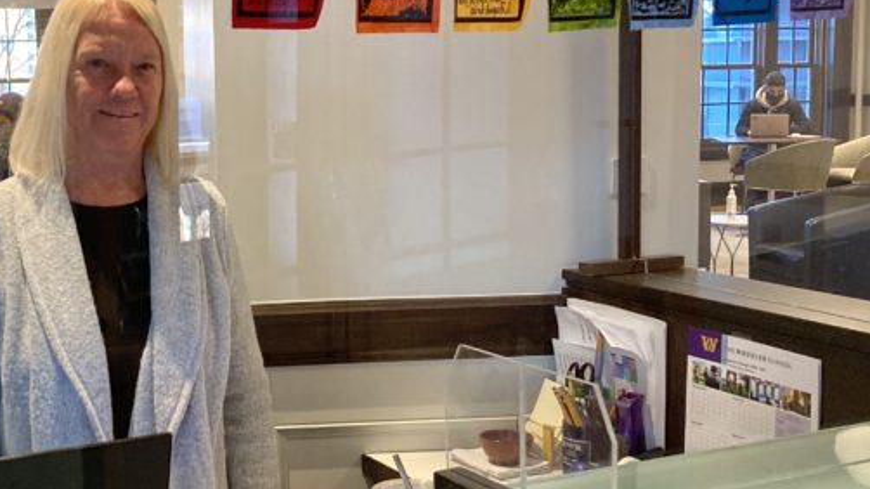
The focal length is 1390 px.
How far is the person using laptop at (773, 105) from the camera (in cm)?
282.0
